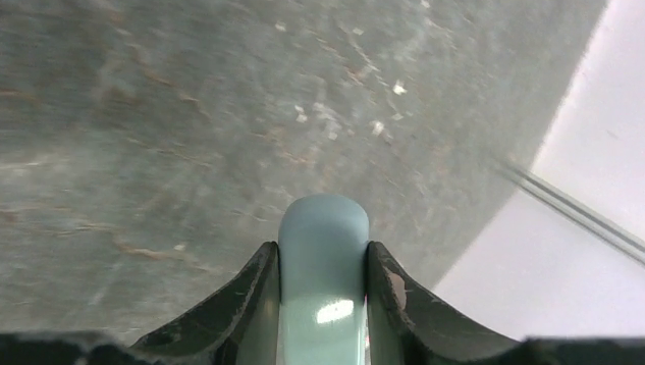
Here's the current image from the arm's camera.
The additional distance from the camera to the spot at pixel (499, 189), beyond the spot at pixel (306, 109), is 498 mm.
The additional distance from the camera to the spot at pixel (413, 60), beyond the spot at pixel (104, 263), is 82 mm.
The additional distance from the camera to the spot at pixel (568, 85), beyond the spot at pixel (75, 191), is 483 mm.
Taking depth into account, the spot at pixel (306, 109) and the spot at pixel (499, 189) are 576 mm apart.
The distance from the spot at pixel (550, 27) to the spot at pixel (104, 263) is 397 mm.
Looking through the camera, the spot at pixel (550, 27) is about 387 mm away.
